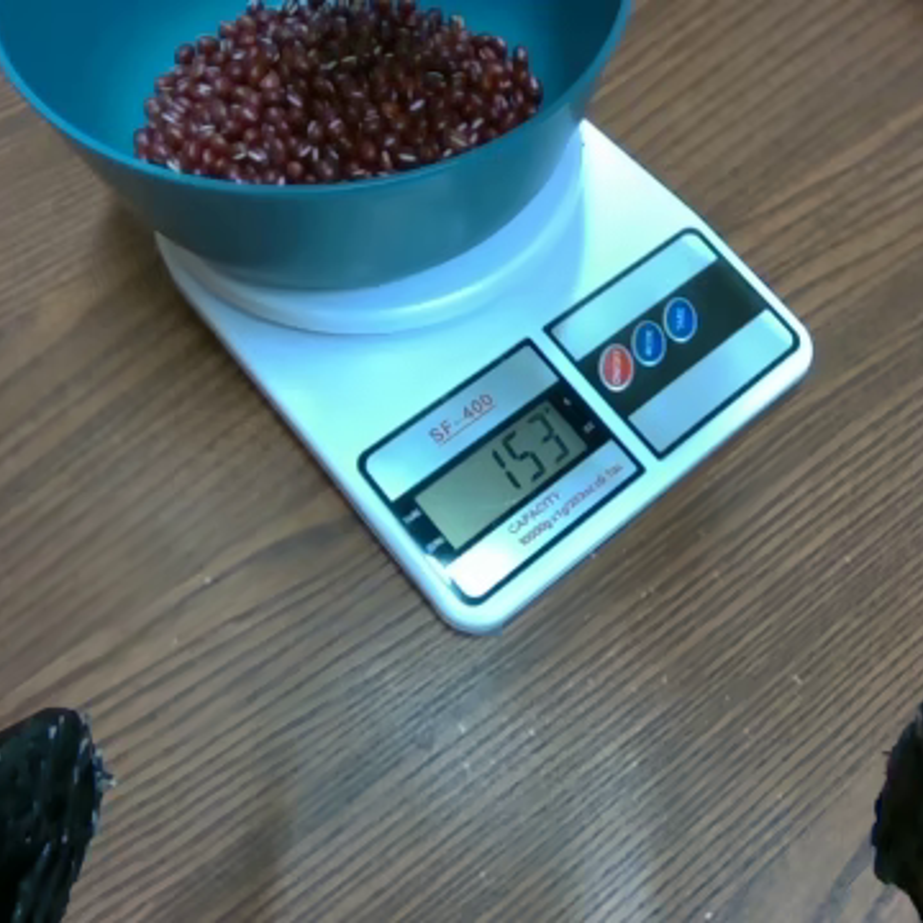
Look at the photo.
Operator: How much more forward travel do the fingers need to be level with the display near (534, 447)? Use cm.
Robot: About 15.5 cm
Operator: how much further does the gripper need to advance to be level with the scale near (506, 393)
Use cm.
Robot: About 16.7 cm
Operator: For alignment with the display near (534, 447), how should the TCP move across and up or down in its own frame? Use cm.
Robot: 0.9 cm to the right, 3.3 cm down
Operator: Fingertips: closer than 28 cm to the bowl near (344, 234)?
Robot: Yes
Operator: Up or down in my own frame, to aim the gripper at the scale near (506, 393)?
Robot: Down
